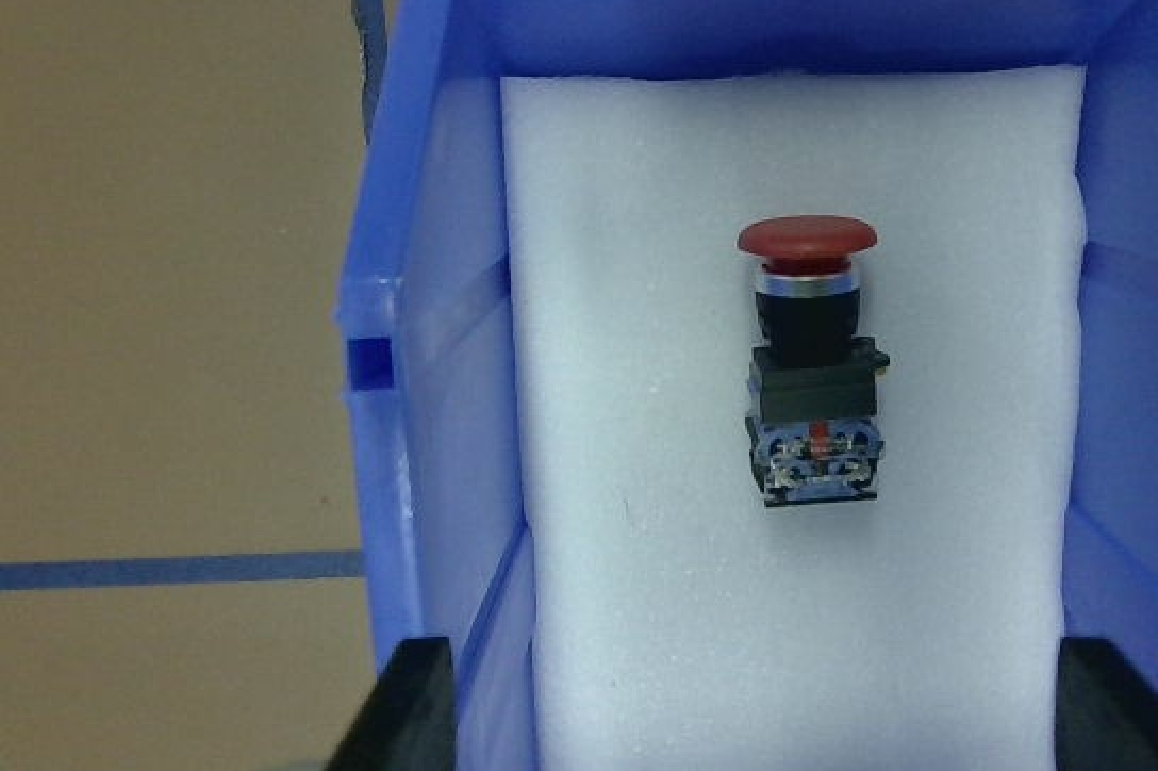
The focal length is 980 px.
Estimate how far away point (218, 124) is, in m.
0.30
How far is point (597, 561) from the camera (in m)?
0.30
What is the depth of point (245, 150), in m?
0.30
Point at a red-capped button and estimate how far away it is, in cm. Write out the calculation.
Pixel: (801, 245)
Opposite edges: (739, 245), (871, 245)
Size in the image = 871 - 739 = 132 px
Real size: about 3.7 cm
Depth = focal length * real size / size in the image = 980 * 3.7 / 132 = 27.5 cm
